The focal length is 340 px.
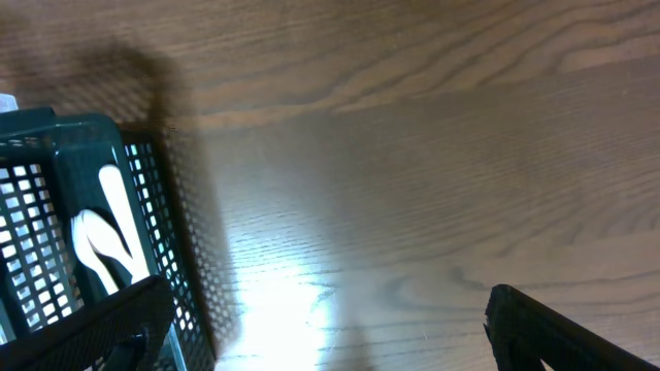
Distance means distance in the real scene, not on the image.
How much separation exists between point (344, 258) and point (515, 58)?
259 millimetres

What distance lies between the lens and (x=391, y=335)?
367 millimetres

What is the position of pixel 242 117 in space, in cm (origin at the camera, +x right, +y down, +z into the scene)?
(-8.1, -6.4, 32.3)

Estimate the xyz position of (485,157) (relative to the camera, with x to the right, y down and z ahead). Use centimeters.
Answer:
(15.9, -2.7, 33.6)

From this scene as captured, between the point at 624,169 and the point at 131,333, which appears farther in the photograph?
the point at 624,169

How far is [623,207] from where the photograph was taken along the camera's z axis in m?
0.350

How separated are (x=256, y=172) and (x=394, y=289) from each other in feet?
0.624

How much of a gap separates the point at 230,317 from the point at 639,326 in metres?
0.456

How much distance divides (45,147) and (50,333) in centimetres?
31.8

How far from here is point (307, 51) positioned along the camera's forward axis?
0.314m

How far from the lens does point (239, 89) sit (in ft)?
1.043

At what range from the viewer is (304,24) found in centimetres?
31.0

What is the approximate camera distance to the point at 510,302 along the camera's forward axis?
0.083 m

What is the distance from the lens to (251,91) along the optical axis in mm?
319

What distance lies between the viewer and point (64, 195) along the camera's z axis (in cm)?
32.4

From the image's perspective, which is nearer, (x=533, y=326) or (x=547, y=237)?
(x=533, y=326)

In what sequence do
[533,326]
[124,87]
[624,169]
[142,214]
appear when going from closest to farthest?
[533,326] → [142,214] → [124,87] → [624,169]
